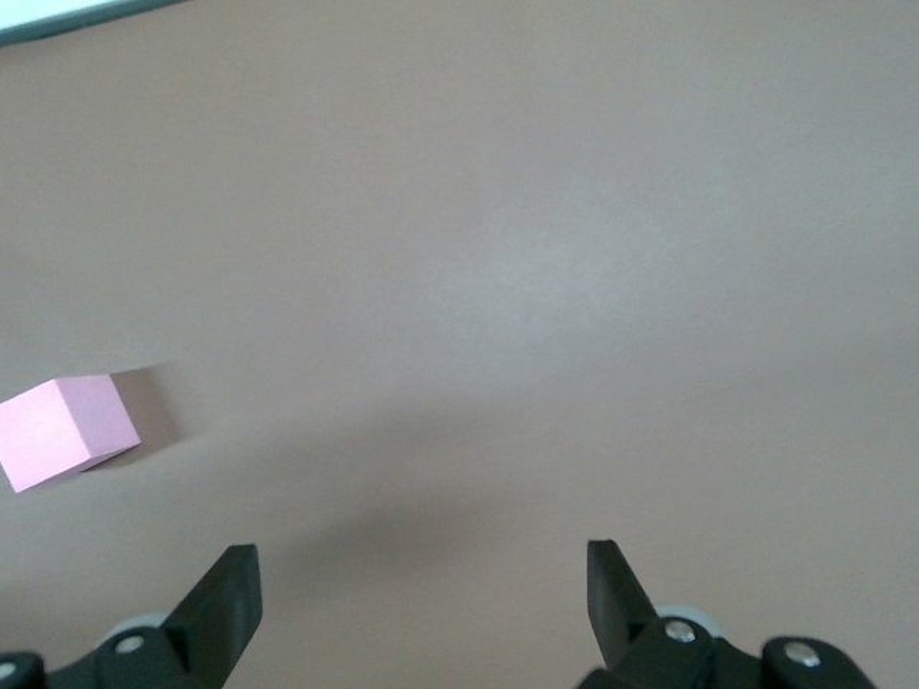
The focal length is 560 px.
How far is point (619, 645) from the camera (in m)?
0.119
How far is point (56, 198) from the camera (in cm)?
44.7
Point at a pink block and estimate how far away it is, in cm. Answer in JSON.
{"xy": [68, 424], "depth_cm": 38.3}
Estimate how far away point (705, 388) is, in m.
0.438
